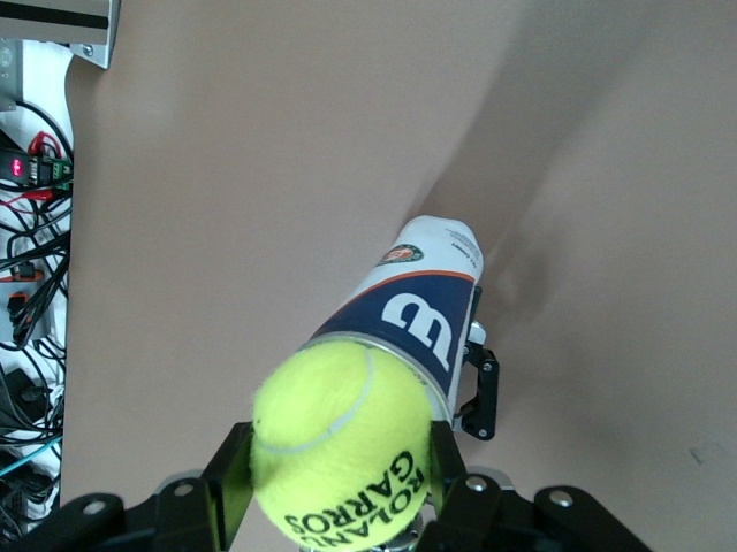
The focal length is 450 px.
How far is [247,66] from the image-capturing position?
0.374 meters

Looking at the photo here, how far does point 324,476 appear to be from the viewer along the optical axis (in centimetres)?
12.5

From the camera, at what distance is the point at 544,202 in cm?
35.2

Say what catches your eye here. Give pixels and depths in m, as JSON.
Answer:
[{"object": "yellow tennis ball", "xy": [346, 443], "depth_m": 0.127}]

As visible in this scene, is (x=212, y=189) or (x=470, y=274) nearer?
(x=470, y=274)

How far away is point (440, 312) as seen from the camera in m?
0.198

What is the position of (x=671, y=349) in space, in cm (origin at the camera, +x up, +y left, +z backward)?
(-6.0, -25.2, -36.9)

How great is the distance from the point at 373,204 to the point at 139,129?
24.2 centimetres

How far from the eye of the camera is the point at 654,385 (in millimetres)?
387

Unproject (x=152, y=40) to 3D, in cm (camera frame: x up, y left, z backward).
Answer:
(20.9, 19.2, -38.8)

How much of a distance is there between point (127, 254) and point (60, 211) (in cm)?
9.9

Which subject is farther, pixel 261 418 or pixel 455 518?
pixel 261 418

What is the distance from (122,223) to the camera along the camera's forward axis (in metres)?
0.483

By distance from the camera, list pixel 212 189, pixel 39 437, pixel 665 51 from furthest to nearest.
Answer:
pixel 39 437, pixel 212 189, pixel 665 51

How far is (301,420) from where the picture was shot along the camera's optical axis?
132 millimetres

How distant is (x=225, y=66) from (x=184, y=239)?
0.596 feet

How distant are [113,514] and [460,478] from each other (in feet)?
0.276

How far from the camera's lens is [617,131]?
1.046 ft
